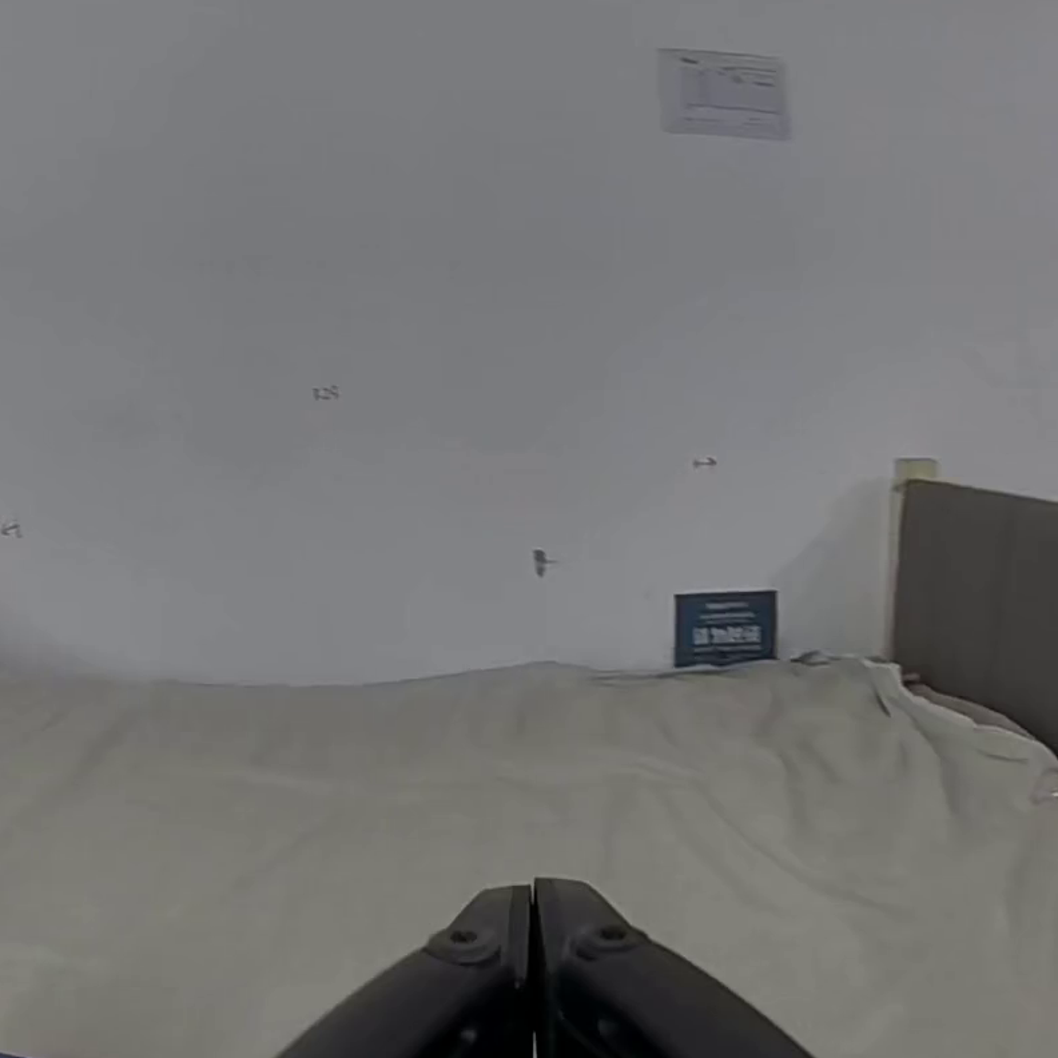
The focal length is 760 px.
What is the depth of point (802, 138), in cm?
110.8
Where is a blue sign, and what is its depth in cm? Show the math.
Position in the image: (711, 627)
Edges: (674, 631), (776, 625)
Apparent size = sqrt((776 - 674)**2 + (631 - 625)**2) = 102 px
True size ~ 17.6 cm
Distance from the camera = focal length * true size / apparent size = 760 * 17.6 / 102 = 131.1 cm
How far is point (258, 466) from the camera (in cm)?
117.2
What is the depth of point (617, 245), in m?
1.14
